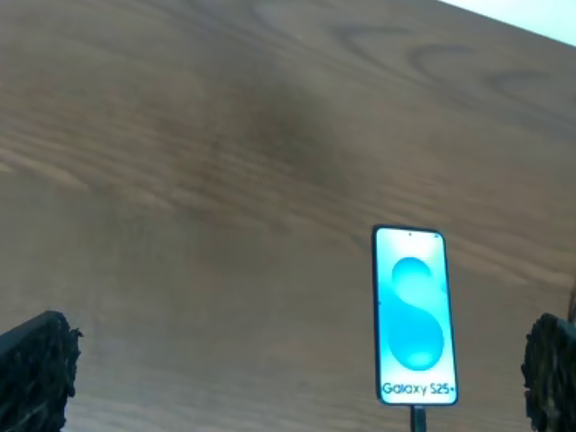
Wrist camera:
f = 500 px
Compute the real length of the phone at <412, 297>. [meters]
0.160
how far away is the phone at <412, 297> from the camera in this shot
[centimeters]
46.6
